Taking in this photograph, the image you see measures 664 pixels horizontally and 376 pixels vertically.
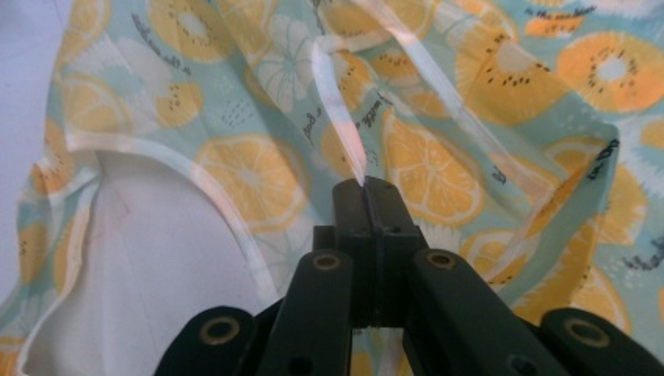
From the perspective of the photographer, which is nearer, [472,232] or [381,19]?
[472,232]

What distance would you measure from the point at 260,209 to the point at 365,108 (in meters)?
0.07

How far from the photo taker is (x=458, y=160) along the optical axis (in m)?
0.15

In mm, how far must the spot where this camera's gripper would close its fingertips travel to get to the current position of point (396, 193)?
14

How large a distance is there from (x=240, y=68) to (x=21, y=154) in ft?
0.43

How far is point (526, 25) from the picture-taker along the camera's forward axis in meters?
0.18

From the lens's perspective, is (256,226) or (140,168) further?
(140,168)

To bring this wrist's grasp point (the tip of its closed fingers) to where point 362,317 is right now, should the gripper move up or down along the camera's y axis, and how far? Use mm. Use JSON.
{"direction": "down", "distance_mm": 25}

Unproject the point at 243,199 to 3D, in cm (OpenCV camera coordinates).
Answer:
(-3.9, 0.5, 15.1)

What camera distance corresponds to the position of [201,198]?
0.16 m

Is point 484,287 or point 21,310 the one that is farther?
point 21,310

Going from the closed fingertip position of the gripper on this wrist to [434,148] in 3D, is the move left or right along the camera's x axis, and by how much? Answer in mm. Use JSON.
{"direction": "right", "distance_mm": 38}

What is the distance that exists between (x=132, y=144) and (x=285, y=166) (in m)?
0.07

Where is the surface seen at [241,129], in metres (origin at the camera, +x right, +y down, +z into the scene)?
(-0.045, -0.029, 0.170)

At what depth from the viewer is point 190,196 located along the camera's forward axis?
0.16 m

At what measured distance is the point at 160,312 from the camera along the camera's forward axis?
0.14m

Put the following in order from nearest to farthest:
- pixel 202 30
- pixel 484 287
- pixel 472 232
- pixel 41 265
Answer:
pixel 484 287 < pixel 472 232 < pixel 41 265 < pixel 202 30

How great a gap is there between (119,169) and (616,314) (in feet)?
0.72

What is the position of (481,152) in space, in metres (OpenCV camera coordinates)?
(0.063, -0.015, 0.143)

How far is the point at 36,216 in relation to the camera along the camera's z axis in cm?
15.3

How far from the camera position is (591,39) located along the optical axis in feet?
0.55

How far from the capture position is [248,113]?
0.563 feet

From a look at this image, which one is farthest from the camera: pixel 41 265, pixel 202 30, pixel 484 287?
pixel 202 30

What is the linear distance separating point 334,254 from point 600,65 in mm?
172

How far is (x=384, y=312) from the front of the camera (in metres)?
0.08

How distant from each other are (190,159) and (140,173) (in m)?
0.03

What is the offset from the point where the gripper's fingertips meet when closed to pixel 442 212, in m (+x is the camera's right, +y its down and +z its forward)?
(0.035, 0.003, 0.022)
